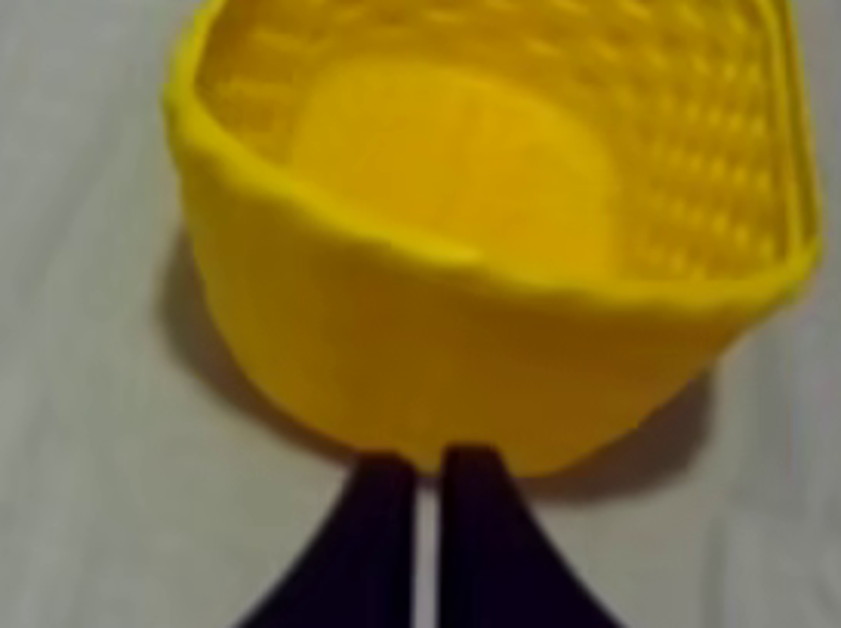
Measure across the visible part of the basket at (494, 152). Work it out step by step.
True size ~ 17.4 cm
Edge pixels: (173, 79), (819, 241)
Apparent size = sqrt((819 - 173)**2 + (241 - 79)**2) = 666 px
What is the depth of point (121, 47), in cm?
44.9
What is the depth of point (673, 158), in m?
0.43
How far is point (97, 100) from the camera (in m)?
0.43
